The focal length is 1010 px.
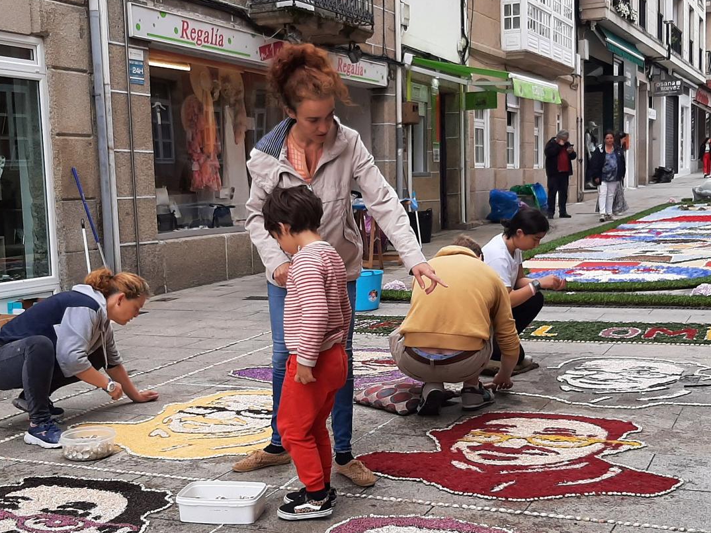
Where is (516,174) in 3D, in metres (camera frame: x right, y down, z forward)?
(4.04, -2.30, 25.46)

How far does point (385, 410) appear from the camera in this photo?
6096 mm

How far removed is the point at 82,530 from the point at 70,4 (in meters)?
7.91

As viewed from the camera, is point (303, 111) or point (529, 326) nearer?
point (303, 111)

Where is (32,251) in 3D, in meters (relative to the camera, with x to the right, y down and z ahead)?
(-3.42, -0.16, 10.70)

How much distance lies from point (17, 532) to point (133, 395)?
2163mm

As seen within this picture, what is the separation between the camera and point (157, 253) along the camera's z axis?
12125 millimetres

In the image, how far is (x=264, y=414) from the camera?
6.17 m

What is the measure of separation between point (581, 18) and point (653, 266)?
62.7ft

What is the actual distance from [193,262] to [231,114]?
8.58 ft

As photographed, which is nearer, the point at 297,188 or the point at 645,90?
the point at 297,188

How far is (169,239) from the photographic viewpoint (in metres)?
12.6

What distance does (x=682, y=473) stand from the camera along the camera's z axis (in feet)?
15.3

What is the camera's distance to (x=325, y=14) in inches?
574

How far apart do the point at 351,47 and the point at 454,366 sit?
11.6 m

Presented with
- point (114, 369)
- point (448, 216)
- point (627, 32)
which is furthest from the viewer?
point (627, 32)

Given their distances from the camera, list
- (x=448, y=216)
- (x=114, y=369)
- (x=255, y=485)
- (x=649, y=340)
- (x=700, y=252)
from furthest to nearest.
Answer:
(x=448, y=216), (x=700, y=252), (x=649, y=340), (x=114, y=369), (x=255, y=485)

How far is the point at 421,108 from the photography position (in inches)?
788

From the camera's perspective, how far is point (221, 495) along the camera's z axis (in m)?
4.28

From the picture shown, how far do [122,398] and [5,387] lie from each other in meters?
1.04

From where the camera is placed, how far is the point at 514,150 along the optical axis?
25.6 meters

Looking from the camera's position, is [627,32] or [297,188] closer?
[297,188]

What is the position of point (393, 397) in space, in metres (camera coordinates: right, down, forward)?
(0.23, 0.80, 6.21)
